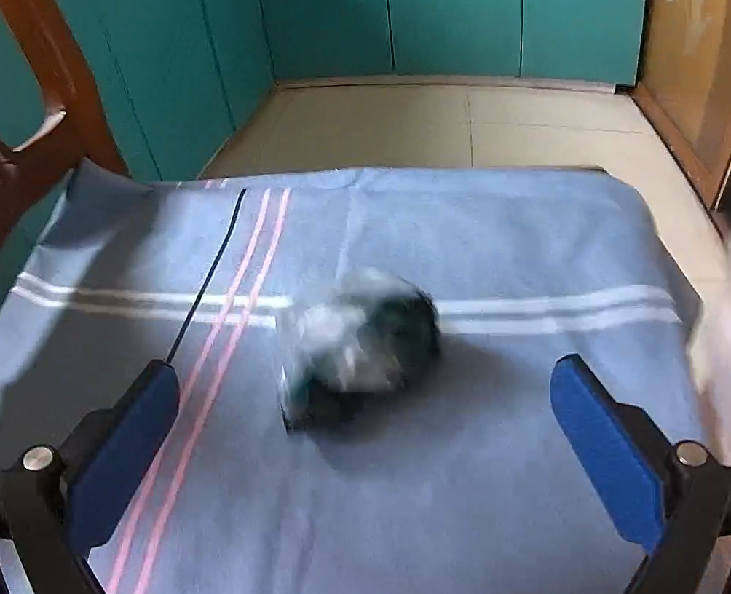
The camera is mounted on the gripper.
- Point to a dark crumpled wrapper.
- <364, 352>
